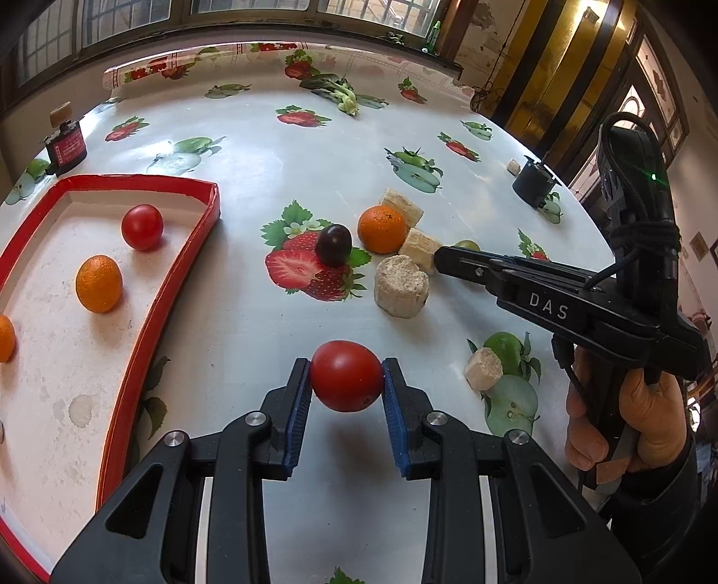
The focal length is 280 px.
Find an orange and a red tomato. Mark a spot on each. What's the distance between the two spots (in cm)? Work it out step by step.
Orange: at (382, 230), depth ≈ 19.1 cm
Red tomato: at (345, 372), depth ≈ 10.2 cm
Gap across the image ≈ 7.9 cm
Depth gap = 19.1 - 10.2 = 8.9 cm
Distance = sqrt(gap across the image^2 + depth gap^2) = sqrt(7.9^2 + 8.9^2) = 11.9 cm
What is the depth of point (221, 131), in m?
0.269
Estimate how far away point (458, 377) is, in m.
0.165
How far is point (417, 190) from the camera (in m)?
0.273
